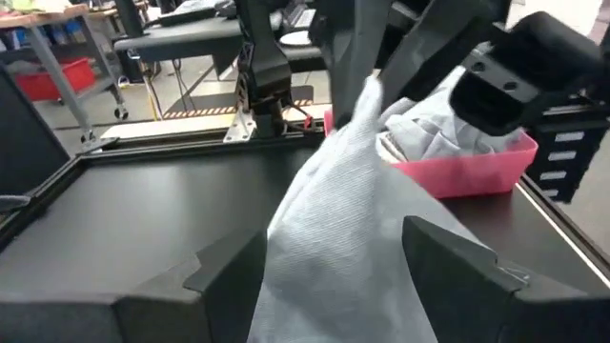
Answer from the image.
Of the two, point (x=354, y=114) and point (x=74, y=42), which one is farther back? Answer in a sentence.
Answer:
The farther one is point (x=74, y=42).
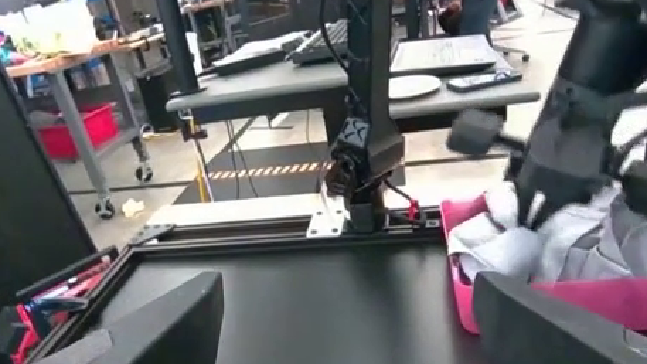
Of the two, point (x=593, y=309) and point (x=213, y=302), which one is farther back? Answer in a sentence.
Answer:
The farther one is point (x=593, y=309).
